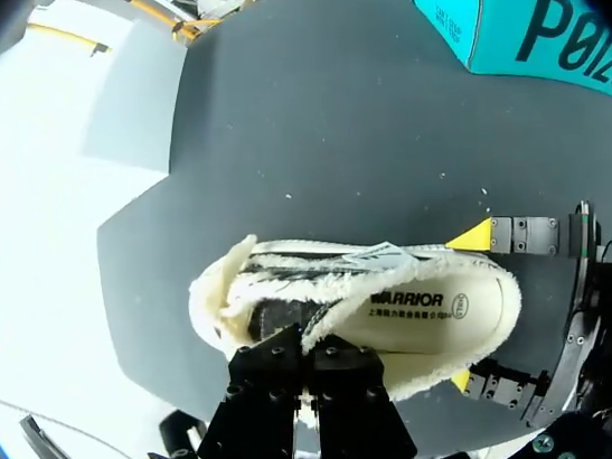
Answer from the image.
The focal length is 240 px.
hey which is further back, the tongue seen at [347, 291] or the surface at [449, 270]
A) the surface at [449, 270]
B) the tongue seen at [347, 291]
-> A
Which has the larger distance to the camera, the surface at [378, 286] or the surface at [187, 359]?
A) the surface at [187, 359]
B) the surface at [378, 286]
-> A
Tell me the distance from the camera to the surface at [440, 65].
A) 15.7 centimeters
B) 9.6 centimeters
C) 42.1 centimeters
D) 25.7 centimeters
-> A
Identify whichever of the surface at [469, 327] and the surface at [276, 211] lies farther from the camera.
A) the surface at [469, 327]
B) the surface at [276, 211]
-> B
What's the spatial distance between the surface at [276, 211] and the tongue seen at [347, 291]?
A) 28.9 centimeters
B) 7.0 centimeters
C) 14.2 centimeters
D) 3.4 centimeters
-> C
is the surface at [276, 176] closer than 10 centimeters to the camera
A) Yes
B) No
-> B
